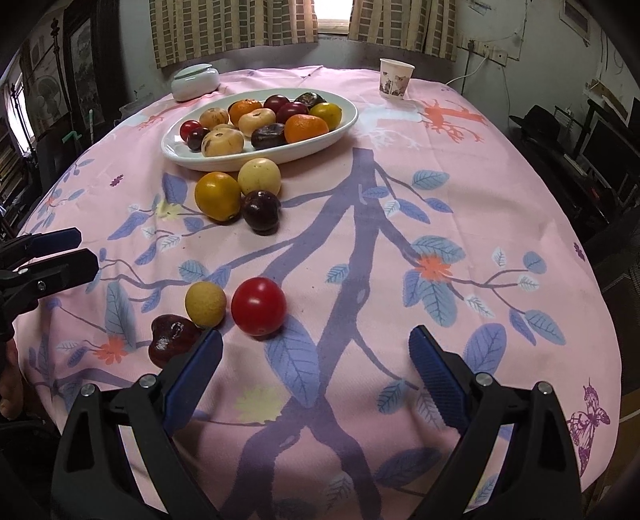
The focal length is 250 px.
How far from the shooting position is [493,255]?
160 mm

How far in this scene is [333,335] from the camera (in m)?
0.132

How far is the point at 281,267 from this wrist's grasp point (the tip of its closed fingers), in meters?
0.052

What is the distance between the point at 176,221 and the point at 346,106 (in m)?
0.259

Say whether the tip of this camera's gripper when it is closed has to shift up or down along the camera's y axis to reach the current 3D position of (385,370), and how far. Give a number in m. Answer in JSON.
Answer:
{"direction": "down", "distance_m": 0.021}

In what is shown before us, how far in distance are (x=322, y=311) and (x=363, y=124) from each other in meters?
0.284

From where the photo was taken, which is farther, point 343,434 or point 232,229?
point 232,229

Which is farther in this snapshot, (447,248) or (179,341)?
(447,248)

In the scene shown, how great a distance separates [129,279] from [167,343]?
88 mm

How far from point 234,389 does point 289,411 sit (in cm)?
3.1

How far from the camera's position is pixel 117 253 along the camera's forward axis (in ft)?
0.548

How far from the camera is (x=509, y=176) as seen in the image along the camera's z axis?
226mm

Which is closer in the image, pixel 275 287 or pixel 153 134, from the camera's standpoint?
pixel 275 287

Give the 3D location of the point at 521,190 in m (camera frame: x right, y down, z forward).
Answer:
(0.245, -0.085, 0.210)

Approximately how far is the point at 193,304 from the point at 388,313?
4.39 inches

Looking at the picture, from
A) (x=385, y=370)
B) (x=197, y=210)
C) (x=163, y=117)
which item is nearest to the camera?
(x=385, y=370)

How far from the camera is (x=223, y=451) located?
0.075 m

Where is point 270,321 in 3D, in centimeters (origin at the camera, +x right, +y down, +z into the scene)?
(-2.4, 3.0, 12.1)

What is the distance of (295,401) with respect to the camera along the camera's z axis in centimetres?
11.0

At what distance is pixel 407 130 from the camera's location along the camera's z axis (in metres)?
0.292

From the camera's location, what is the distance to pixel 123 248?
17.0 cm

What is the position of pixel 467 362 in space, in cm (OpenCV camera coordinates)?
(8.3, 5.6, 11.0)

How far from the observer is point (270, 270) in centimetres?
15.9

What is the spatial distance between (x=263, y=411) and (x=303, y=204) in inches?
6.18

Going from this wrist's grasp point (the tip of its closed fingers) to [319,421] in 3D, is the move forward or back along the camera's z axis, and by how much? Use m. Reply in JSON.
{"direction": "back", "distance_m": 0.027}

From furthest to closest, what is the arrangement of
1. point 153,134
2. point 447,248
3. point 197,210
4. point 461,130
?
point 153,134 > point 461,130 > point 197,210 > point 447,248

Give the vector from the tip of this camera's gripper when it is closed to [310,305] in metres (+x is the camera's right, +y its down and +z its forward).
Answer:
(-0.005, -0.011, 0.015)
